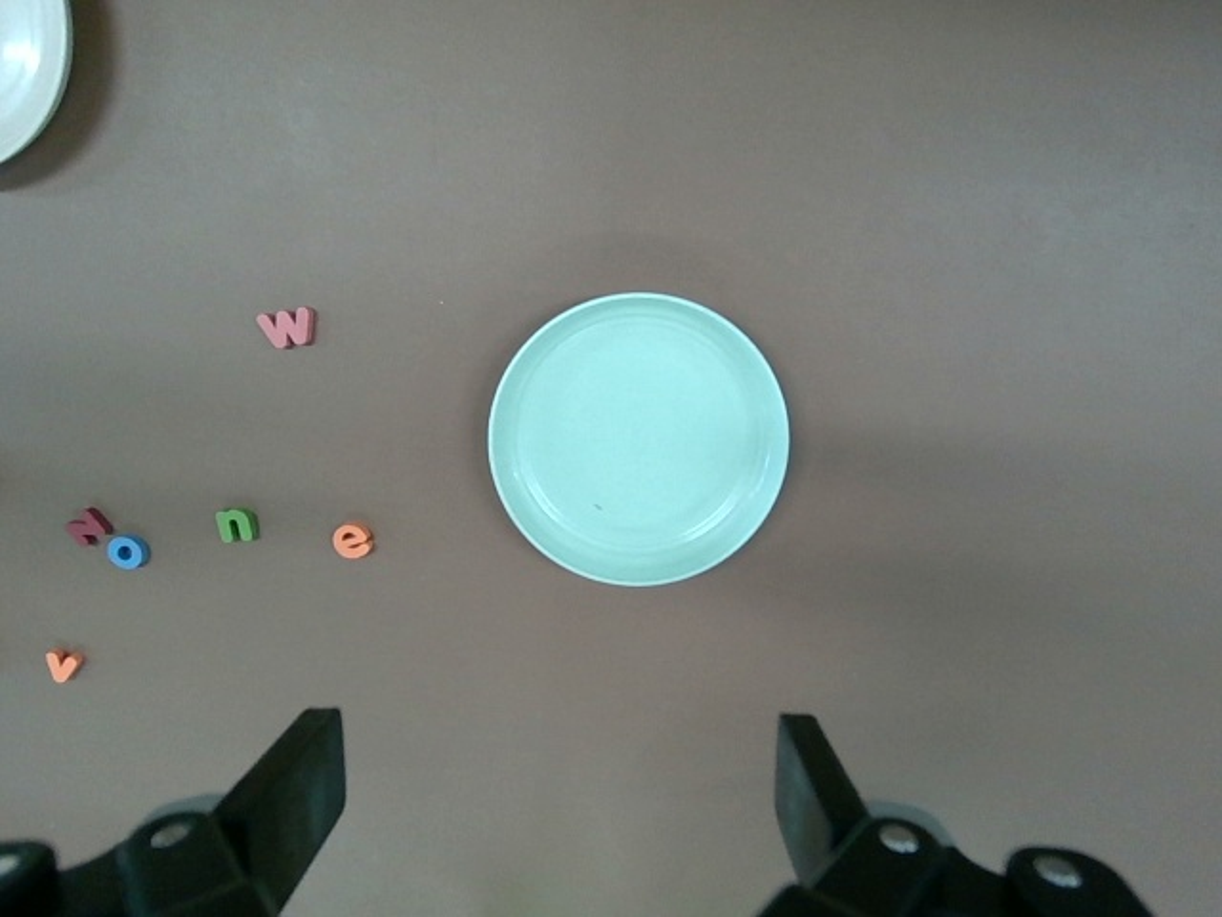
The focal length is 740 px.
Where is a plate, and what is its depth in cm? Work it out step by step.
Position in the image: (638, 425)
Opposite edges: (489, 439), (787, 439)
Apparent size = 787 − 489 = 298 px
Actual size ≈ 19.7 cm
Distance = focal length × actual size ÷ apparent size = 740 × 19.7 ÷ 298 = 48.9 cm
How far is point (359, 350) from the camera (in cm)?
50.0
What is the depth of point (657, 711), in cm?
56.7
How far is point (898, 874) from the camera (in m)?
0.10
